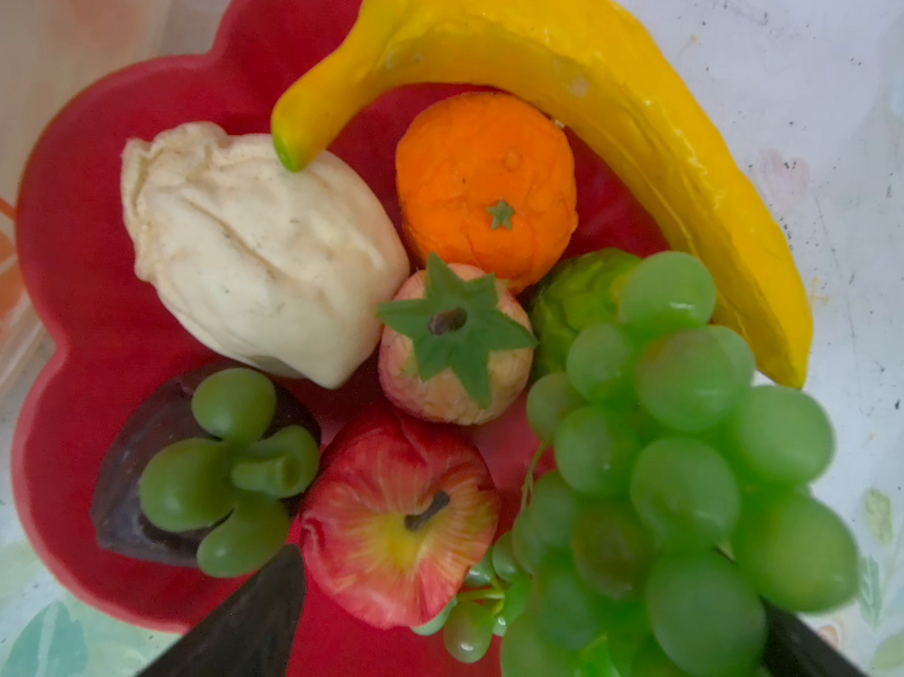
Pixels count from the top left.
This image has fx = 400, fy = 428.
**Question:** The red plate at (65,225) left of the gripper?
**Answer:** yes

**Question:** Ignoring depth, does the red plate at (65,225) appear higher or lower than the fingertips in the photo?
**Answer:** higher

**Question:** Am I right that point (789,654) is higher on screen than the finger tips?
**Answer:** no

